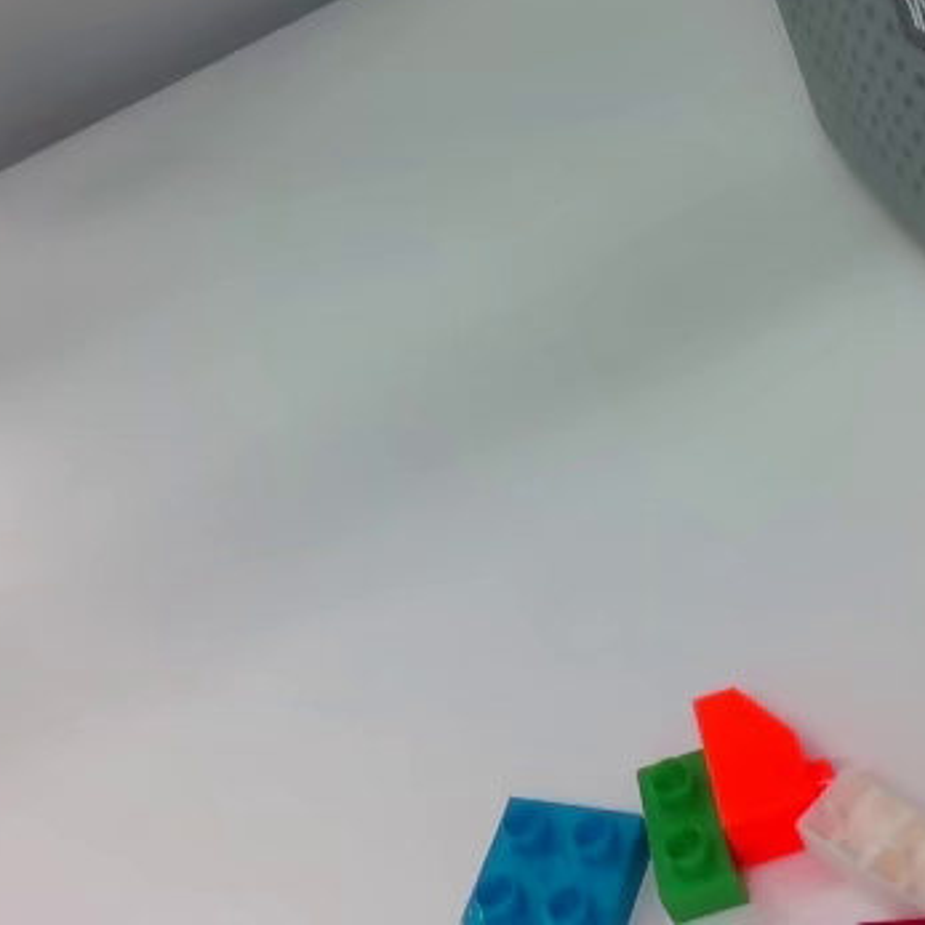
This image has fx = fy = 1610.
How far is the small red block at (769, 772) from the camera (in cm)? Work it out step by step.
Real size ≈ 2.9 cm
Edge pixels: (752, 702), (790, 852)
Size in the image = √((790 - 752)² + (852 - 702)²) = 155 px
Distance from the camera = focal length · real size / size in the image = 1610 · 2.9 / 155 = 30.1 cm
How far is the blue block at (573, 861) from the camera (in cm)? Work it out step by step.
Real size ≈ 3.3 cm
Edge pixels: (486, 861), (646, 861)
Size in the image = 646 - 486 = 160 px
Distance from the camera = focal length · real size / size in the image = 1610 · 3.3 / 160 = 33.2 cm
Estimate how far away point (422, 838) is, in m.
0.355
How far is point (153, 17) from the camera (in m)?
0.746
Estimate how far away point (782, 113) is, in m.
0.520
